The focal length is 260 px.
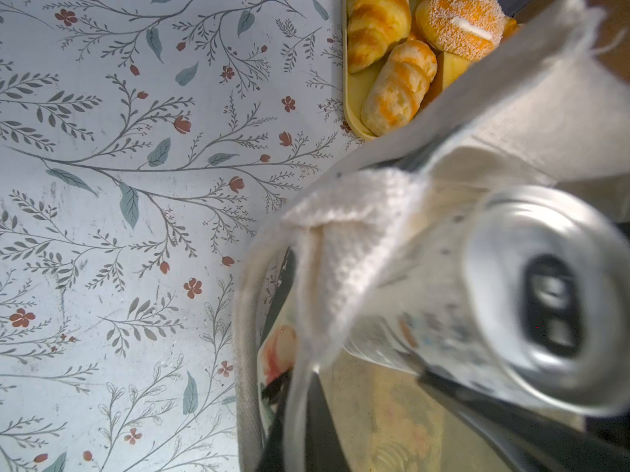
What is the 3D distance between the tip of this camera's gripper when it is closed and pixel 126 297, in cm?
20.9

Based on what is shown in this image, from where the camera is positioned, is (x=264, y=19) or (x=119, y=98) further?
(x=264, y=19)

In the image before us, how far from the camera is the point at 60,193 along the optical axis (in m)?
0.214

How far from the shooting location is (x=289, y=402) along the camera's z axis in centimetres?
7.6

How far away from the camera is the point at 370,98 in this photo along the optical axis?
30.4 cm

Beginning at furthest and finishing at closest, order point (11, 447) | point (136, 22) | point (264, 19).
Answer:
1. point (264, 19)
2. point (136, 22)
3. point (11, 447)

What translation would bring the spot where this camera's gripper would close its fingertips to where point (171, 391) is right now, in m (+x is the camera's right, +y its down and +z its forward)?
(-0.125, 0.080, 0.138)

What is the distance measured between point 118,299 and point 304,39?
12.93 inches

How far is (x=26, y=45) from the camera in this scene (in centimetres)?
21.5

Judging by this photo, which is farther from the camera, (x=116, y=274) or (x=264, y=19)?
(x=264, y=19)

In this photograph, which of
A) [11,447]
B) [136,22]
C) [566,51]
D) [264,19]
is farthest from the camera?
[264,19]

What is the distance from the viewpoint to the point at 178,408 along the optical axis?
23.3cm

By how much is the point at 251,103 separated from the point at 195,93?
0.057 m

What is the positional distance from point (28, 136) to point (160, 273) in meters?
0.151

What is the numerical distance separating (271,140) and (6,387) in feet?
0.982

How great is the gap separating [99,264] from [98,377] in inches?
3.49

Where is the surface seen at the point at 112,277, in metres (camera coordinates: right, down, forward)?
(-0.179, 0.034, 0.223)

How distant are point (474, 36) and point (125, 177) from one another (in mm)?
400

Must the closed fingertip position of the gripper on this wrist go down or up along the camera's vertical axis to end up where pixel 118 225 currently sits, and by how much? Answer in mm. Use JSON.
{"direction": "up", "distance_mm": 60}

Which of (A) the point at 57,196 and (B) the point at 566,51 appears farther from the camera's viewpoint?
(A) the point at 57,196

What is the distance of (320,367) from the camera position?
0.238 ft

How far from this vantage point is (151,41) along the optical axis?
25.2cm

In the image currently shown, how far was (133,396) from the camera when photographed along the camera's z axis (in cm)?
22.1

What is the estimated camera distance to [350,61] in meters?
0.318

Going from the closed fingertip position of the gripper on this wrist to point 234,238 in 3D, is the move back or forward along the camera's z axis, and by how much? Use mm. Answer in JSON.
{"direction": "forward", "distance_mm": 171}

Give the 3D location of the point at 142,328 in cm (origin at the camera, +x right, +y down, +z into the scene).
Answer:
(-15.5, 7.7, 22.8)

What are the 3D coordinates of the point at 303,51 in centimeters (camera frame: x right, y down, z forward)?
(-1.5, -20.5, 31.4)
